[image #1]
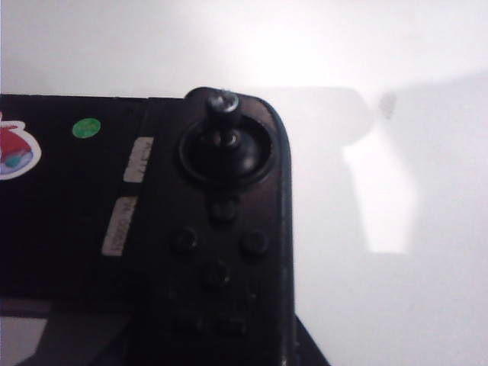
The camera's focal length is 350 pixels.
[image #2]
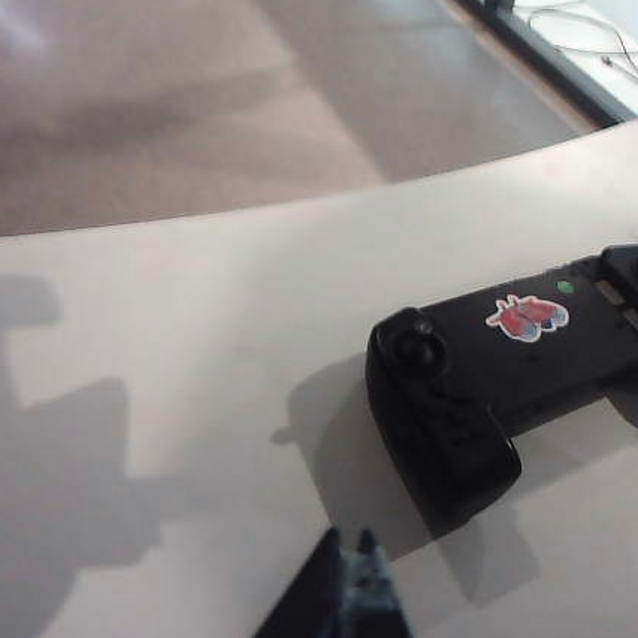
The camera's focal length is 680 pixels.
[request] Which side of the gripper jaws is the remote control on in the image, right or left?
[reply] Right
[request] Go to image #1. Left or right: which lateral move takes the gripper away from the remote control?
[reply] Right
